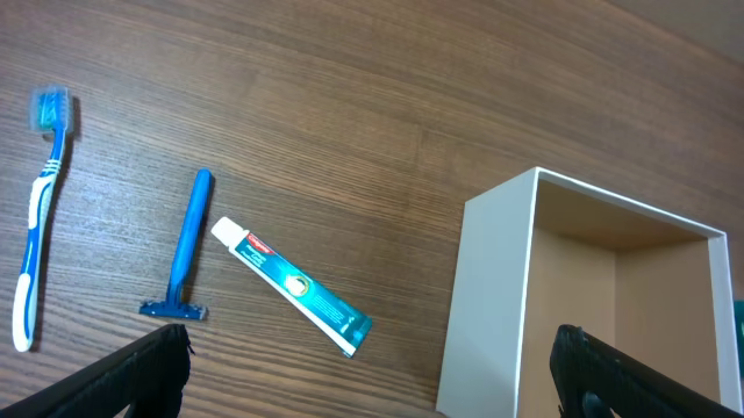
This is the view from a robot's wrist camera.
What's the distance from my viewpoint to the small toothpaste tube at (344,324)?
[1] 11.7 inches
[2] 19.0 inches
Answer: 1
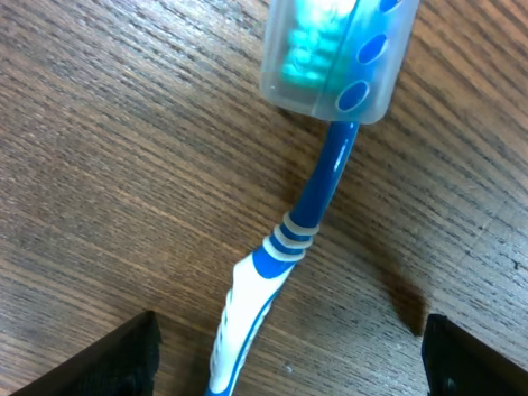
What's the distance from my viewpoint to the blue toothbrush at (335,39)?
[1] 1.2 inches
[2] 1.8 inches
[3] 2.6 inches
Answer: 3
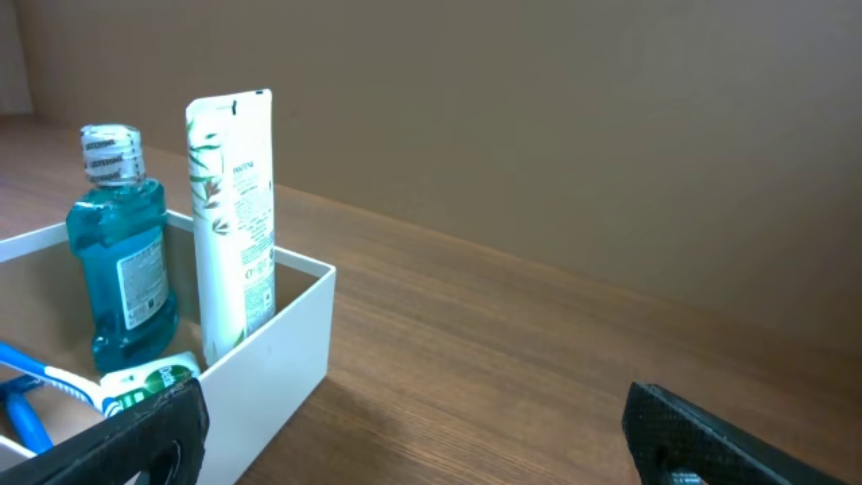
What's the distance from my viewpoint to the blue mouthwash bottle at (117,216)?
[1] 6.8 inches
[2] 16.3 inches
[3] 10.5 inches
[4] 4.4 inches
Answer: 3
